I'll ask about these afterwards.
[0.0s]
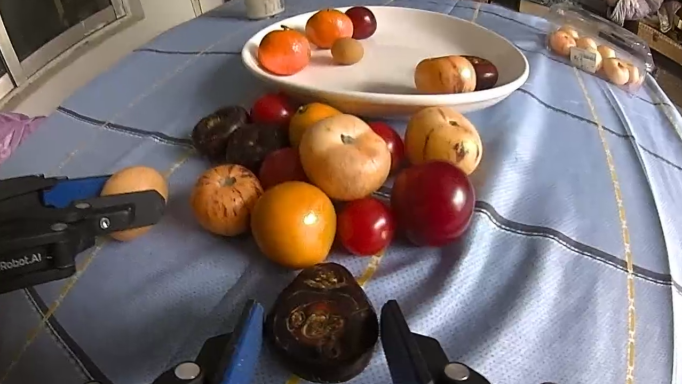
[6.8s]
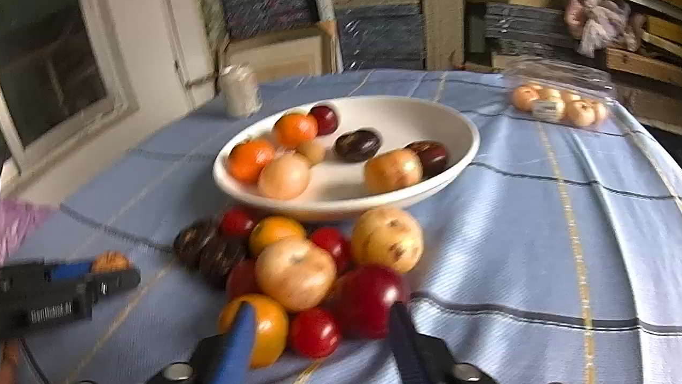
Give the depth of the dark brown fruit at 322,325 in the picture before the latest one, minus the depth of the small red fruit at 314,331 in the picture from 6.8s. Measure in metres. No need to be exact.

-0.05 m.

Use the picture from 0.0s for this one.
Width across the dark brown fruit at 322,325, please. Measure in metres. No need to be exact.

Approximately 0.04 m.

